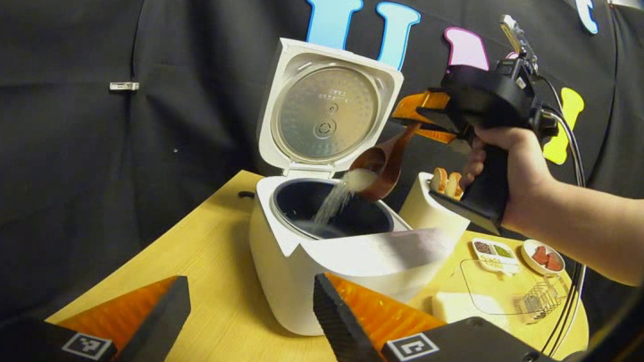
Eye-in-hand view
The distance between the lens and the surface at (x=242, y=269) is 46.6 cm.
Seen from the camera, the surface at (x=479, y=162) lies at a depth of 32.2 cm.
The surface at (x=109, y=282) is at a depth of 31.3 cm.
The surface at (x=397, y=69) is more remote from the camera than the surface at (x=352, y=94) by 26.3 cm.
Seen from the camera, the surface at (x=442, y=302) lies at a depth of 46.4 cm.
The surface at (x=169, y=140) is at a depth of 81.8 cm.
